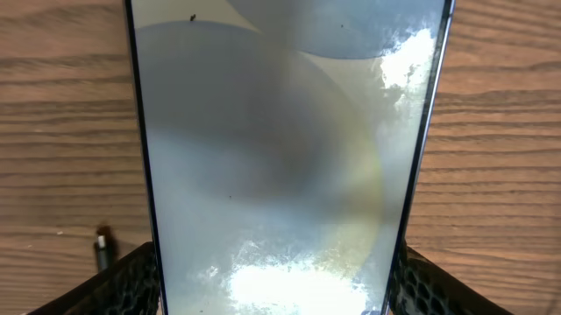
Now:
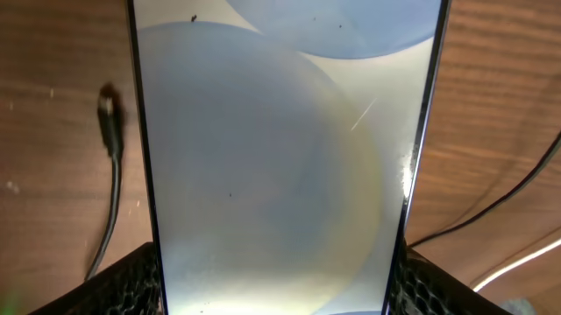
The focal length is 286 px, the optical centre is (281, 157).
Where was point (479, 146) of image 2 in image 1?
[509, 248]
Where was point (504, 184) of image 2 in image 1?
out of view
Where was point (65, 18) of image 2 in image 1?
[71, 176]
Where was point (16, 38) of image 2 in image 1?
[36, 194]
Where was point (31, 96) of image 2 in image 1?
[45, 236]
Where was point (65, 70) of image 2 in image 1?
[70, 213]
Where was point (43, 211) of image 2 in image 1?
out of view
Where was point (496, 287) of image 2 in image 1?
out of view
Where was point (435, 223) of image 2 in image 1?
out of view
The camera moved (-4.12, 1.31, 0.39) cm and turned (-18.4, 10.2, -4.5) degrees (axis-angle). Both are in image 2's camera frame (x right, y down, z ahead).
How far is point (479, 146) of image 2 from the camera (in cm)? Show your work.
In image 1: (509, 248)
Lens distortion: small
Without the rotation = (509, 248) rotated by (18.4, -10.2, 4.5) degrees = (423, 162)
Disparity in x = 423 - 479 = -56 px
Pixels from centre = 423 - 281 = 142 px
Depth = (focal length * move right - pixels from centre * move ahead) / disparity = (286 * (-4.12) - 142 * 0.39) / (-56) = (-1178.32 - 55.38) / (-56) = -1233.7 / (-56) = 22.0 cm
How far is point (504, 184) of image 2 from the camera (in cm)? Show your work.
In image 1: out of view, so can't triangulate
Estimated depth: about 27.2 cm
